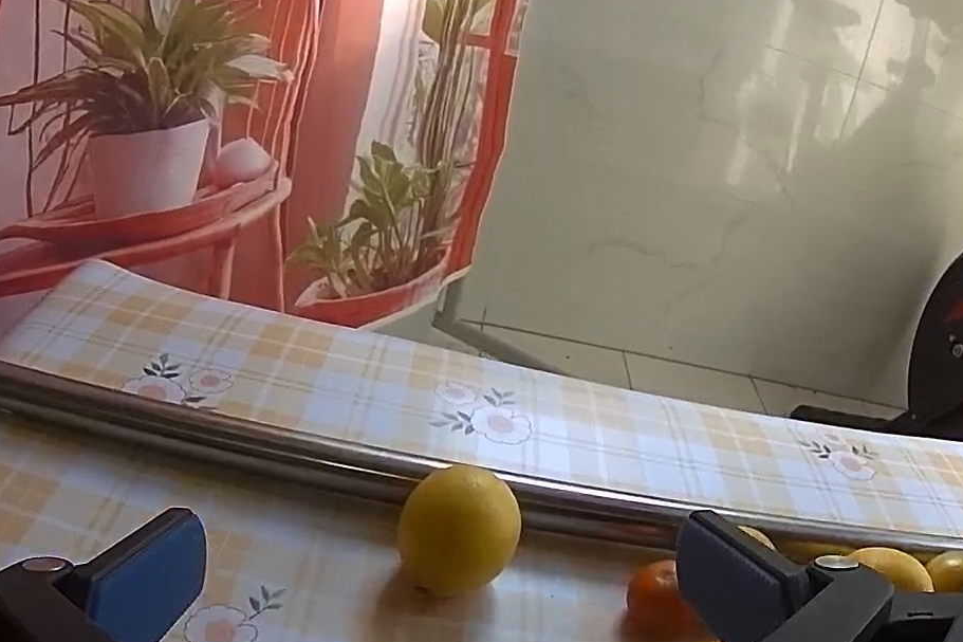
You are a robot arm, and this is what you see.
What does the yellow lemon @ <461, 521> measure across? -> Edge to edge, the yellow lemon @ <461, 521> spans 5.5 centimeters.
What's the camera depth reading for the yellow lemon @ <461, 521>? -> The camera sees the yellow lemon @ <461, 521> at a depth of 34.3 centimeters.
